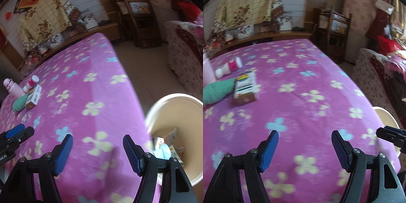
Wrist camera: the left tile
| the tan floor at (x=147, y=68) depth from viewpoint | 83.5 centimeters |
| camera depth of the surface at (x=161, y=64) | 80.8 centimeters |
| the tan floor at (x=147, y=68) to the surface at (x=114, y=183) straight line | 96.2 centimeters |
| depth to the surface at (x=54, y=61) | 53.7 centimeters |
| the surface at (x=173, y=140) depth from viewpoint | 32.6 centimeters |
